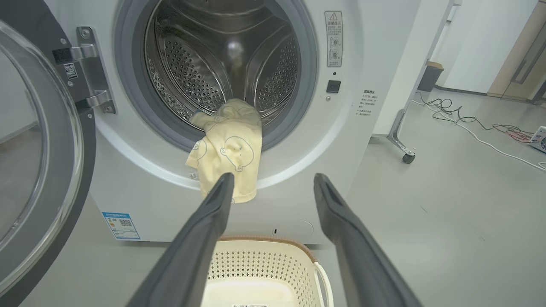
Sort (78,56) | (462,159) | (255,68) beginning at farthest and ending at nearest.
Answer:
(462,159)
(255,68)
(78,56)

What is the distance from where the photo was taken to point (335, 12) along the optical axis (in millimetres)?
312

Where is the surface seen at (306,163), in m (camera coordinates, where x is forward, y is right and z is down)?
(0.452, 0.073, 0.034)

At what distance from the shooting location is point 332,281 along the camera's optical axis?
554 millimetres

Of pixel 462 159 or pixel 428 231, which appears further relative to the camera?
pixel 462 159

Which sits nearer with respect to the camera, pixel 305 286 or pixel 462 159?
pixel 305 286

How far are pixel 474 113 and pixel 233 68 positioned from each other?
2325 millimetres

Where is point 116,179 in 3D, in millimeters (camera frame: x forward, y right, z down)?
(437, -333, 66)

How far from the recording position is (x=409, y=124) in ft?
4.96

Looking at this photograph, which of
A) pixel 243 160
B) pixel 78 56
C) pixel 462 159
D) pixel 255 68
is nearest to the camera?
pixel 78 56

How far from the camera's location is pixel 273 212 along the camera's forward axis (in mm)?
531

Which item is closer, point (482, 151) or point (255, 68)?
point (255, 68)

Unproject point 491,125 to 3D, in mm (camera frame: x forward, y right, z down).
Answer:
(1667, 1827, -187)

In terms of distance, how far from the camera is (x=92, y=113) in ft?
1.09

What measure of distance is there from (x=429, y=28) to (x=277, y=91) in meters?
0.85

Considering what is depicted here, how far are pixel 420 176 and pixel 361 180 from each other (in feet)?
1.09

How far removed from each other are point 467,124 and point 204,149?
82.68 inches

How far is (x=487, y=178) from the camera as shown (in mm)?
1047

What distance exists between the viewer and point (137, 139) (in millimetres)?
409

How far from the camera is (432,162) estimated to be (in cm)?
112.0

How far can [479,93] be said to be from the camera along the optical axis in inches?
96.04

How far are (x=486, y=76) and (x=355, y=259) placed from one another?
342.8cm

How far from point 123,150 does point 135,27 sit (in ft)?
0.75
